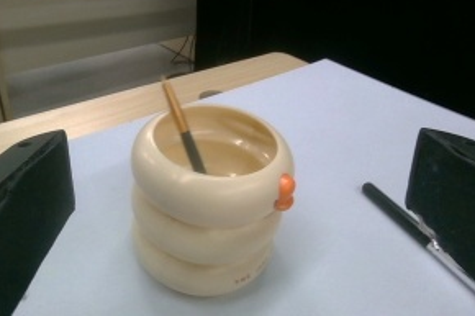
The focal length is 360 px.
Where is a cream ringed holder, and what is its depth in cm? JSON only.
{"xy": [213, 198], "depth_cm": 18.5}
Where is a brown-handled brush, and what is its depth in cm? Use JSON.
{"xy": [182, 123], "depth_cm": 23.3}
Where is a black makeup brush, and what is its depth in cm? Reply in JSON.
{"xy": [420, 238], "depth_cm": 28.8}
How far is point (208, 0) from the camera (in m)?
1.385
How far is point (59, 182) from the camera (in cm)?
8.5
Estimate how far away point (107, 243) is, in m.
0.262
